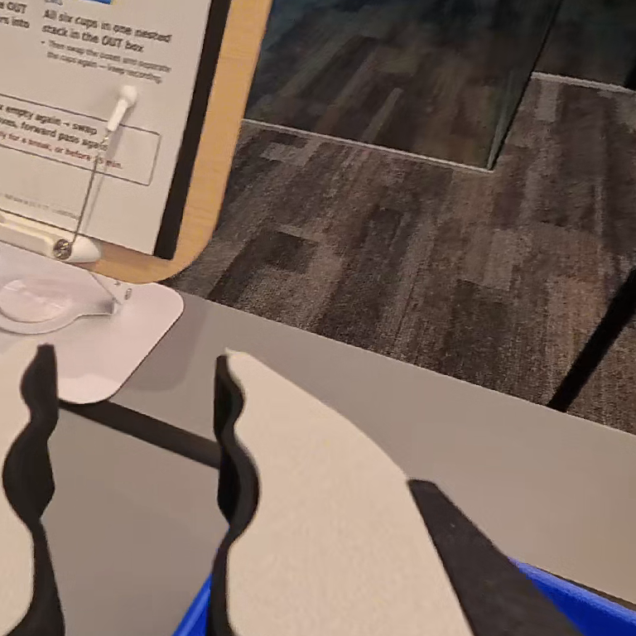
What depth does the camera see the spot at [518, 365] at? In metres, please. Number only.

1.86

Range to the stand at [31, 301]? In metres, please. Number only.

0.52

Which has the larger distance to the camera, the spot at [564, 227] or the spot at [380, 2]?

spot at [380, 2]

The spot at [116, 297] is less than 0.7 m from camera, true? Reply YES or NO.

YES

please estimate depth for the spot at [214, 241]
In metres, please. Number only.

2.08

